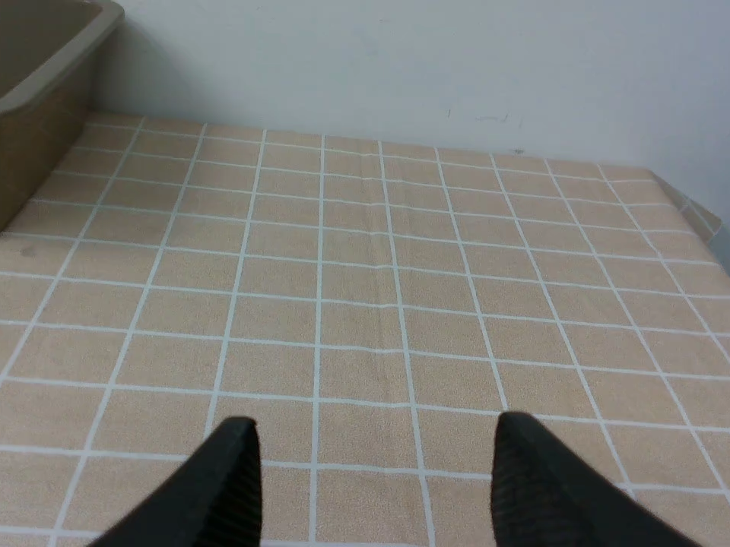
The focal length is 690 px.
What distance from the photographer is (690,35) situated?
1.833 ft

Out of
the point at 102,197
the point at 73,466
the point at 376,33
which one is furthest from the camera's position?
the point at 376,33

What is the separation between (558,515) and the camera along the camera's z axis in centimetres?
8.7

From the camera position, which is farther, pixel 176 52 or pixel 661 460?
pixel 176 52

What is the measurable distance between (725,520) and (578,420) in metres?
0.08

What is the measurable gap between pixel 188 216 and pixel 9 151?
4.56 inches

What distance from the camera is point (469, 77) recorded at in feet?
1.88

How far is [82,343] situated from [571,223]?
1.155ft

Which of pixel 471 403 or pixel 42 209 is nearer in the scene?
pixel 471 403

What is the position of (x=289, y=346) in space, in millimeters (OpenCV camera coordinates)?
(-40, 39, 364)

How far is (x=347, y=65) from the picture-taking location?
56.3 cm

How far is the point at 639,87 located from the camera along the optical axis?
22.95 inches

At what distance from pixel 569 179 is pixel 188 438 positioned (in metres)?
0.40

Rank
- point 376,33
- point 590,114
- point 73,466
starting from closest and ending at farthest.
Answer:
point 73,466, point 376,33, point 590,114

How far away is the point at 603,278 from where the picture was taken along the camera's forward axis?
1.522 ft

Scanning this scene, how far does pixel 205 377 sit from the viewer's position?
1.107 ft

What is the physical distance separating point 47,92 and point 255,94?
22.2 centimetres

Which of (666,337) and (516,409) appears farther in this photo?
(666,337)

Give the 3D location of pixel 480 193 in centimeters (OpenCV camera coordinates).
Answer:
(9.1, -6.3, 54.5)

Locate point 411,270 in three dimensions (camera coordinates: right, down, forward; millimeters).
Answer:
(29, -2, 441)

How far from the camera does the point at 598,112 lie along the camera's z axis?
0.59 meters

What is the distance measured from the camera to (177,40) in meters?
0.55

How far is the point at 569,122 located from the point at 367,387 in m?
0.36
